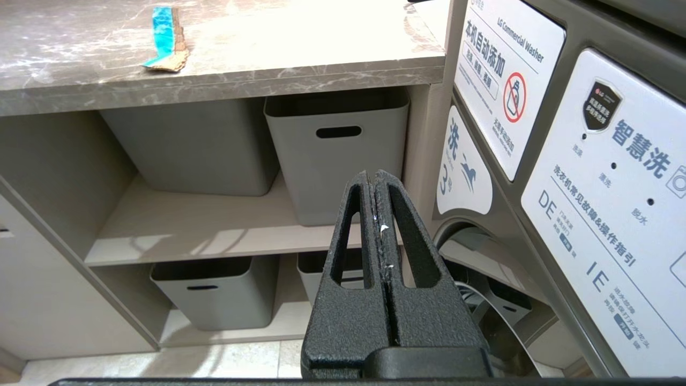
Check whether the distance from the camera to the spot at (56, 204) is below 45 cm.
Nope.
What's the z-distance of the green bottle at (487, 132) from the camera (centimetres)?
I can't spot any green bottle.
does the grey tubs at (337, 156) exceed 50 cm in distance from the camera
Yep.
